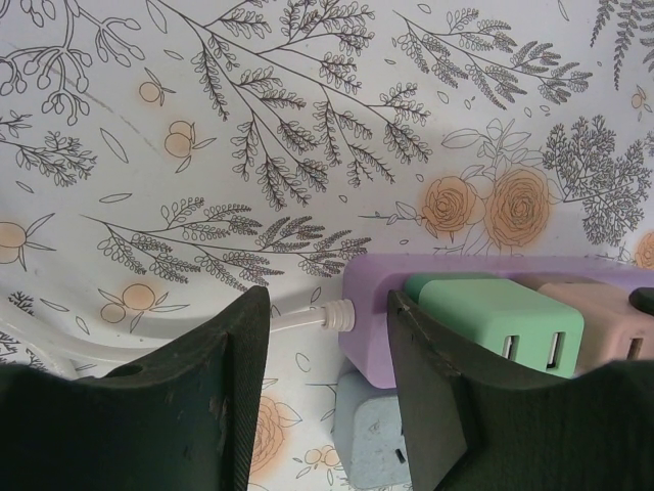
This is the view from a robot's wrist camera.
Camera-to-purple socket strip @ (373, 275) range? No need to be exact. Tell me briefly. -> Somewhere near 15 cm.
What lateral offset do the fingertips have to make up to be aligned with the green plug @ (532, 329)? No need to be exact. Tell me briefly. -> Estimate: 6 cm to the right.
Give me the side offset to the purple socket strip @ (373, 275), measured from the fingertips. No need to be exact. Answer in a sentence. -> It's 2 cm to the right.
